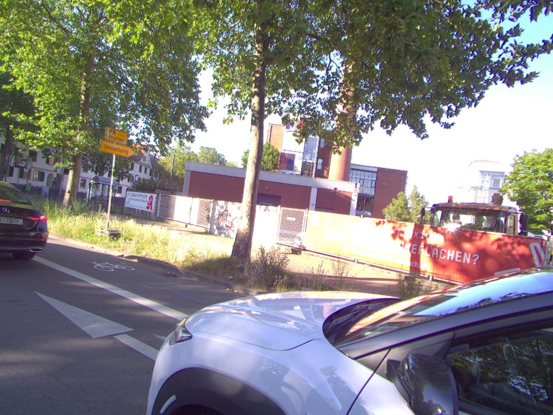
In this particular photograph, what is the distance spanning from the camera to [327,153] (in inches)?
2493

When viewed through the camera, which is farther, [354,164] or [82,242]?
[354,164]

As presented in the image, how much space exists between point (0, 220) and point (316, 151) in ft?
169

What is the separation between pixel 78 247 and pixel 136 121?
45.5 feet

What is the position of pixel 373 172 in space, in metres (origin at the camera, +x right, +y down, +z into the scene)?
(17.78, -6.19, 62.98)

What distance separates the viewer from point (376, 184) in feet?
206

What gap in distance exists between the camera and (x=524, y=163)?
26075 mm

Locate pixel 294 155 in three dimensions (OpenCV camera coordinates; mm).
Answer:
(2894, -7896, 54636)

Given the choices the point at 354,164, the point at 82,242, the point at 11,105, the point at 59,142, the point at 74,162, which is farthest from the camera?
the point at 354,164

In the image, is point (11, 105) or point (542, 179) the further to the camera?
point (11, 105)

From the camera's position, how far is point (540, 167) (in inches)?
971

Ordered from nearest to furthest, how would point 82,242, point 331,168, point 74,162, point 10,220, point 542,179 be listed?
point 10,220, point 82,242, point 74,162, point 542,179, point 331,168

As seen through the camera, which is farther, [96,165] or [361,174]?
[361,174]

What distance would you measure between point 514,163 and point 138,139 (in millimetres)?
27197

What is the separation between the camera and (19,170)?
52.3m

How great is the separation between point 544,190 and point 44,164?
2613 inches

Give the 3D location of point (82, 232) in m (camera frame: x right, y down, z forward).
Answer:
(-6.45, 0.79, 11.19)

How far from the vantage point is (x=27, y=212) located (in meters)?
5.80

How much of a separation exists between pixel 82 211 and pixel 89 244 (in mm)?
6707

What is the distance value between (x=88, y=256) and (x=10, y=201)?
2.46 metres

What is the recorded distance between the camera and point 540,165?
24924mm

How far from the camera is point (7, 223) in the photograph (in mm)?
5561

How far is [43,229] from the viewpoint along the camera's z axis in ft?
19.6
